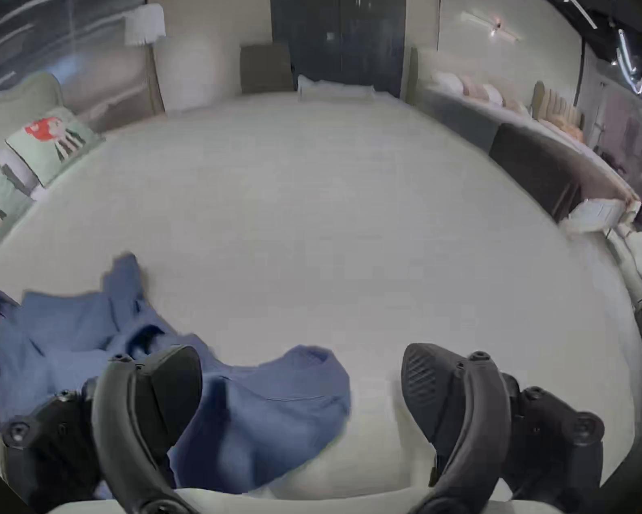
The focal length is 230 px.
<question>Which of pixel (417, 95) and pixel (351, 339) is at the front, depth-wise? Reply in plain English.</question>
<answer>Between pixel (417, 95) and pixel (351, 339), the lens is nearest to pixel (351, 339).</answer>
<question>Which of pixel (423, 96) and pixel (454, 106) is at the front, depth-wise? Reply in plain English.</question>
<answer>Between pixel (423, 96) and pixel (454, 106), the lens is nearest to pixel (454, 106).</answer>
<question>Which of pixel (397, 51) and pixel (301, 189) is at the front, depth-wise? Reply in plain English.</question>
<answer>Between pixel (397, 51) and pixel (301, 189), the lens is nearest to pixel (301, 189).</answer>
<question>Pixel (423, 96) from pixel (417, 95), distance? Reply in plain English.</question>
<answer>Measured in 3D, the distance from pixel (423, 96) to pixel (417, 95) is 0.14 m.</answer>
